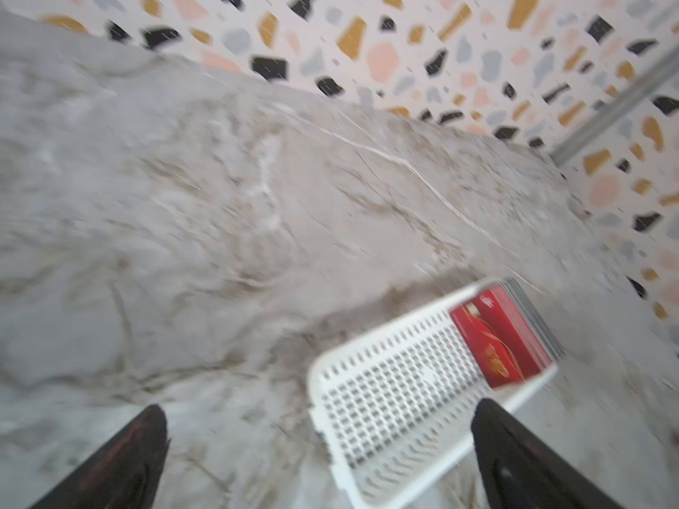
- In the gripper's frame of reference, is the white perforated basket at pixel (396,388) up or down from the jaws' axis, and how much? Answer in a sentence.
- The up/down move of the end effector in its own frame that lines it up with the white perforated basket at pixel (396,388) is 161 millimetres down.
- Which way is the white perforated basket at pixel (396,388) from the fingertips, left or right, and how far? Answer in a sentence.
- Compared with the fingertips, the white perforated basket sits off to the side by 74 millimetres to the right.
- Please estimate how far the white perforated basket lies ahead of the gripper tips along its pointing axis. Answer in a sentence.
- Along where the gripper points, the separation between its tips and the white perforated basket is 143 millimetres.
